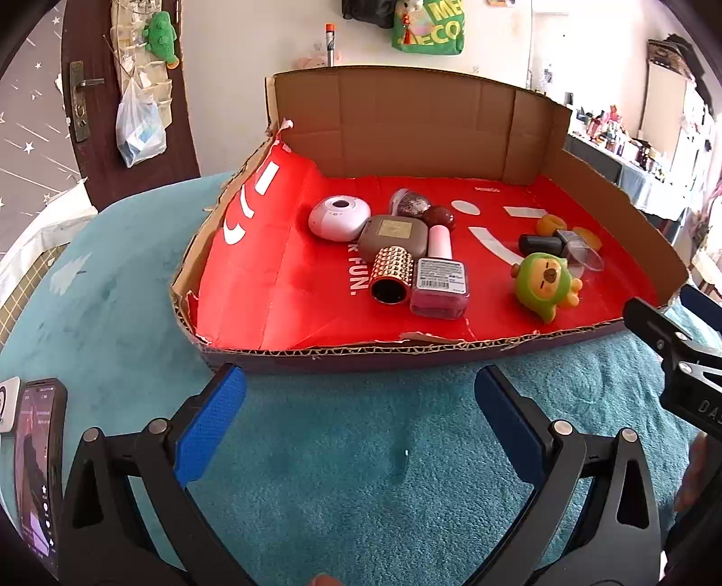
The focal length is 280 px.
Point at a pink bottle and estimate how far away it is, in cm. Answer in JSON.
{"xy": [440, 294], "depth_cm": 15.3}
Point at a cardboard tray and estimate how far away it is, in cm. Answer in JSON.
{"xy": [450, 125], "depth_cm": 27.5}
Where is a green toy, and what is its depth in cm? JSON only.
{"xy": [545, 283], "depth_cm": 14.7}
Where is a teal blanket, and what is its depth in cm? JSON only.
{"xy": [374, 477], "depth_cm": 10.3}
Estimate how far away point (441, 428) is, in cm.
11.9
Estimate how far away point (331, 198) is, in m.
0.224
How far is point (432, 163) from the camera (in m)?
0.310
